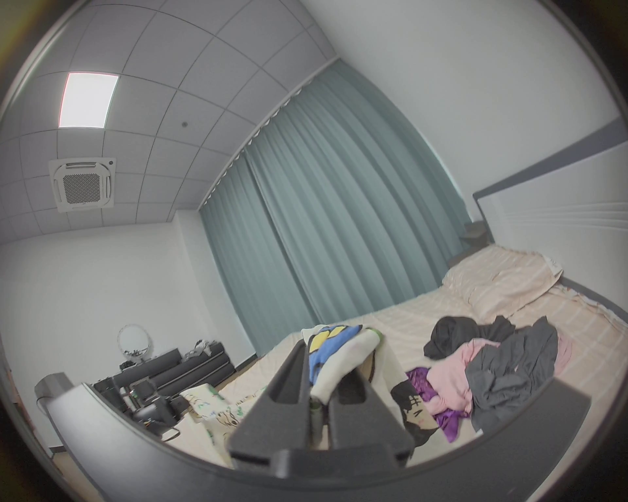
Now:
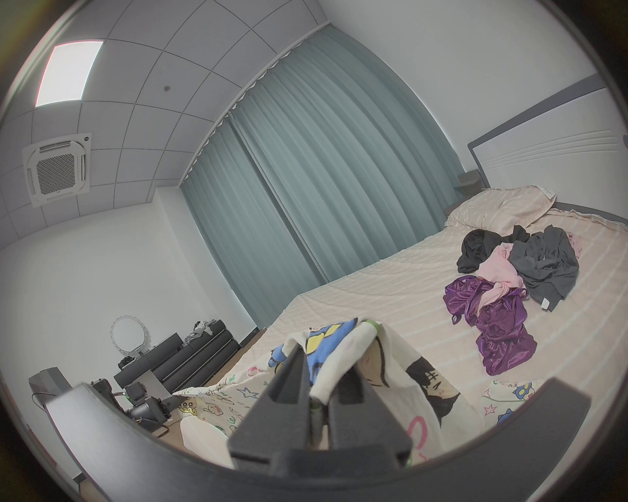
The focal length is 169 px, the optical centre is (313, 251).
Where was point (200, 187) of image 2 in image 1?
[215, 214]
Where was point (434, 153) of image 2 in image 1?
[439, 200]
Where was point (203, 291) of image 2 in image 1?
[208, 312]
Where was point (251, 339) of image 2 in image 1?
[248, 364]
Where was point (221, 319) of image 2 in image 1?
[222, 342]
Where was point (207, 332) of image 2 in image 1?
[206, 352]
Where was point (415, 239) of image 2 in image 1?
[412, 292]
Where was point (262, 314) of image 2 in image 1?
[262, 342]
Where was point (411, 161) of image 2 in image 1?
[413, 209]
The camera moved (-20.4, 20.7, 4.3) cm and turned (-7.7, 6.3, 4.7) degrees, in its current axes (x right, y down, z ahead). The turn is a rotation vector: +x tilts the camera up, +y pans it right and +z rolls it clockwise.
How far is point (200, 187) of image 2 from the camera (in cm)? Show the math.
Same point in image 1: (215, 214)
Lens distortion: too large to triangulate
Estimated depth ~ 226.1 cm
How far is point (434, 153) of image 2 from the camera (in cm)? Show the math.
Same point in image 1: (439, 200)
Lens distortion: too large to triangulate
Estimated depth ~ 120.3 cm
